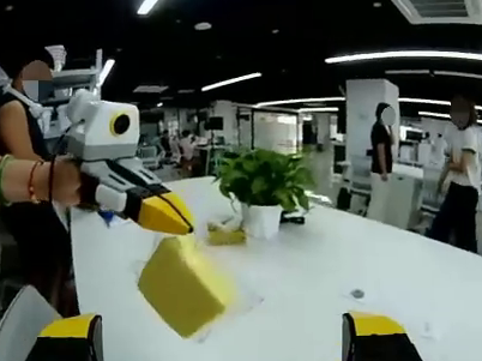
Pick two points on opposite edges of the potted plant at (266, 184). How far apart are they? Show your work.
Actual size ≈ 26.7 cm
Opposite edges: (240, 202), (302, 161)
Apparent size = √((302 - 240)² + (202 - 161)²) = 74 px
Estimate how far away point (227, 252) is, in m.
0.826
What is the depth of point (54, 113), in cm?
206.2
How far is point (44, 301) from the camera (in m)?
0.369
